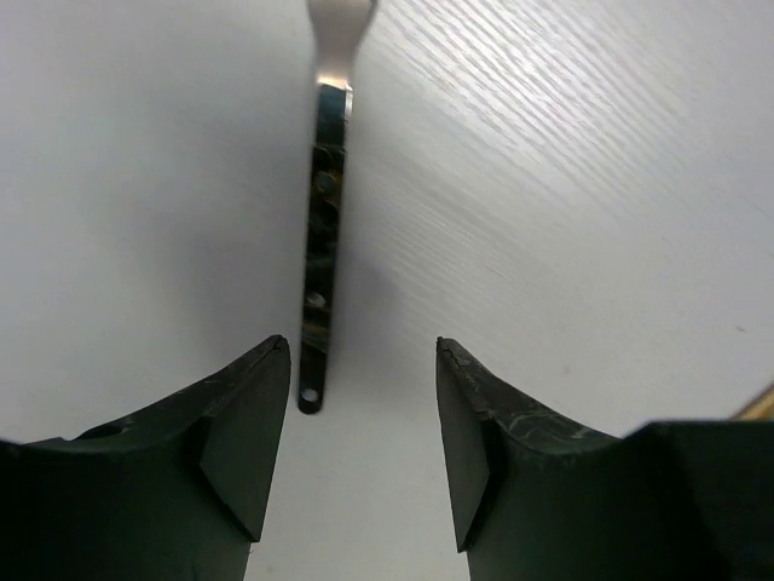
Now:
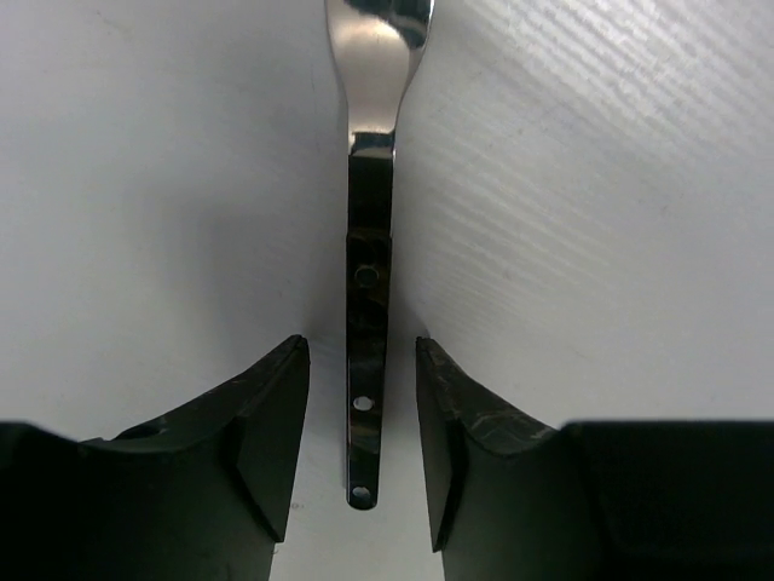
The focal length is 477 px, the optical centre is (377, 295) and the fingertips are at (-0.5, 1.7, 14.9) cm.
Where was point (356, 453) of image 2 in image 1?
[308, 352]
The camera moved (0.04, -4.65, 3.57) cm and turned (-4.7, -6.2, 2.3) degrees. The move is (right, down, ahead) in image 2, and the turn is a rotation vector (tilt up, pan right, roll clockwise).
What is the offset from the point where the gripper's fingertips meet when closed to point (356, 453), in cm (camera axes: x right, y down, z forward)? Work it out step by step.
Match in image 1: (308, 352)
Lens distortion: small
Corrected for the turn = (308, 352) rotated by (4.7, 6.2, -2.3) degrees = (362, 314)
Disparity in y = 314 - 453 = -139 px
Pixels from centre = 314 - 295 = 19 px
Depth = (focal length * move down - pixels from centre * move ahead) / disparity = (477 * (-4.65) - 19 * 3.57) / (-139) = (-2218.05 - 67.83) / (-139) = -2285.88 / (-139) = 16.4 cm
Right of the camera = (x - centre x) * depth / focal length = (356 - 377) * 16.4 / 477 = -0.7 cm
Down from the camera = (y - centre y) * depth / focal length = (453 - 295) * 16.4 / 477 = 5.4 cm
From the fingertips = (right, down, depth) - fingertips = (-0.7, 5.4, 16.4) - (-0.5, 1.7, 14.9) = (-0.2, 3.7, 1.5) cm
Between the fingers? no
